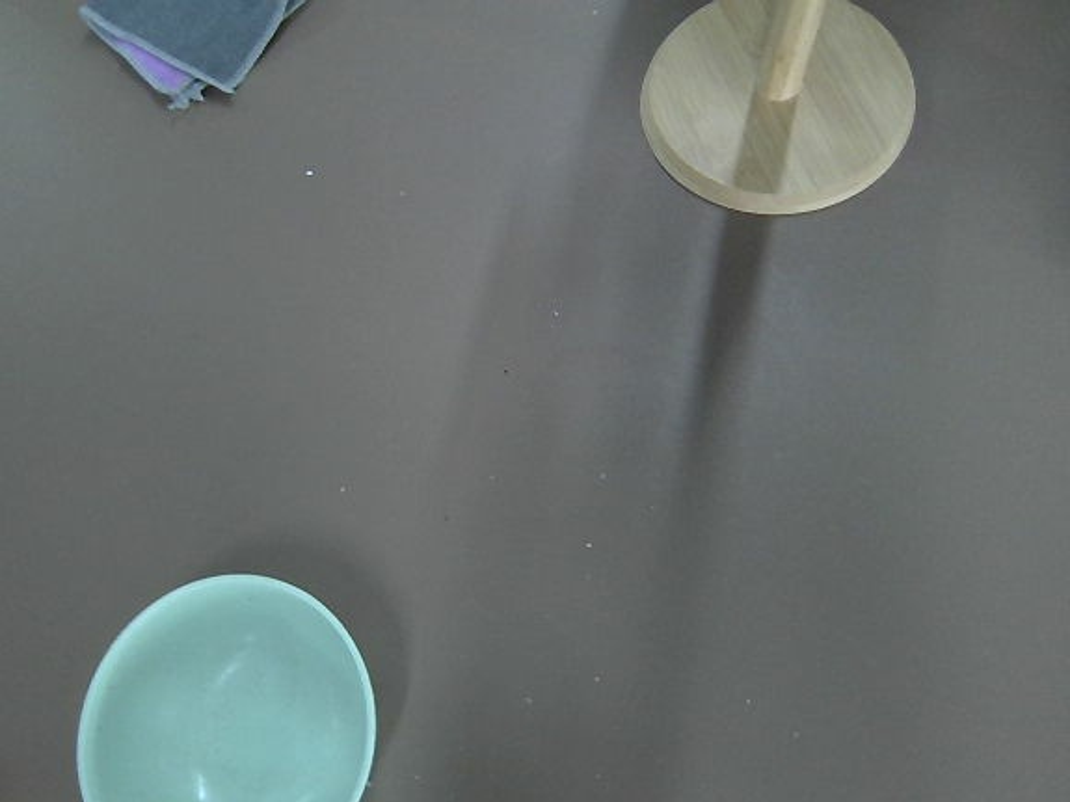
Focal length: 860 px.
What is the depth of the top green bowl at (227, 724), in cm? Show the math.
Actual span ≈ 13.5 cm
Edges: (79, 734), (374, 734)
Span in pixels = 374 − 79 = 295 px
Depth = focal length × actual span ÷ span in pixels = 860 × 13.5 ÷ 295 = 39.4 cm
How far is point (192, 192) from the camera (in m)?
0.539
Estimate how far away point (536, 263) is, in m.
0.489
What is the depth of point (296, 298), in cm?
50.3
